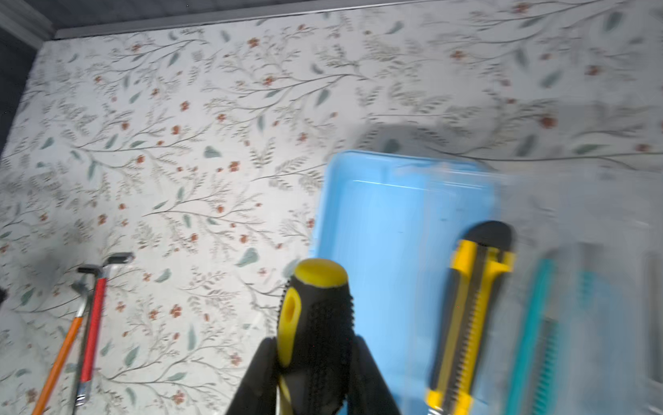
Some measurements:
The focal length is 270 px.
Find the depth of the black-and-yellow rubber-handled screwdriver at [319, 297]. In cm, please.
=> 7.5cm
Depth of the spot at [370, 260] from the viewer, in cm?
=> 32.1cm
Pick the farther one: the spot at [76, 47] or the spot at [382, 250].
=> the spot at [76, 47]
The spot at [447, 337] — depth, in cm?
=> 21.7cm
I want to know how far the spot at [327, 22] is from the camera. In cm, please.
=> 39.9cm
